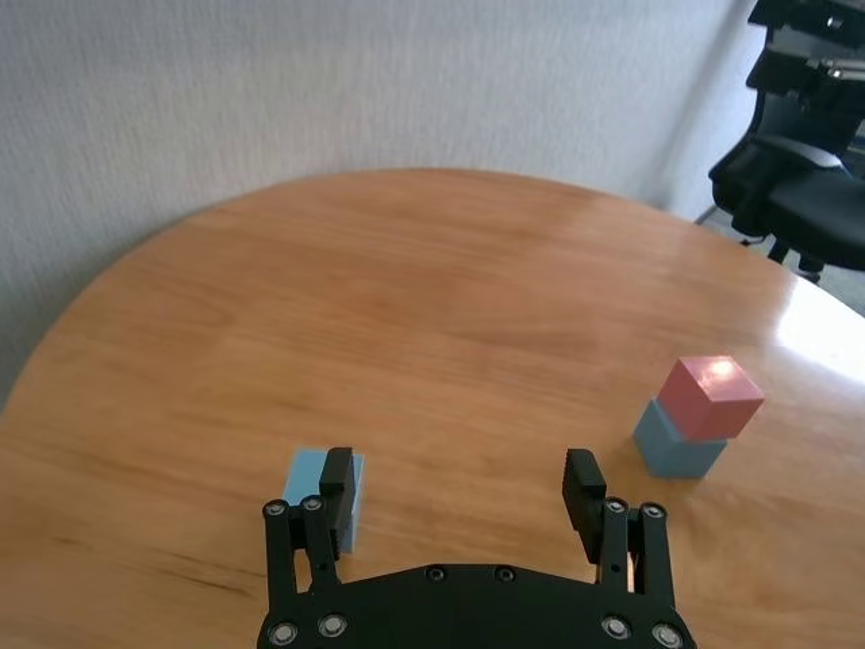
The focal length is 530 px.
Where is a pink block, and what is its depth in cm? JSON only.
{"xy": [710, 398], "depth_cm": 24.3}
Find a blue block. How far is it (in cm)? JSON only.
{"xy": [671, 456], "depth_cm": 26.7}
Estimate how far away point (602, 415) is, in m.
0.311
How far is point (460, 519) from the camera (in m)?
0.249
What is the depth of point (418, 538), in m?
0.239
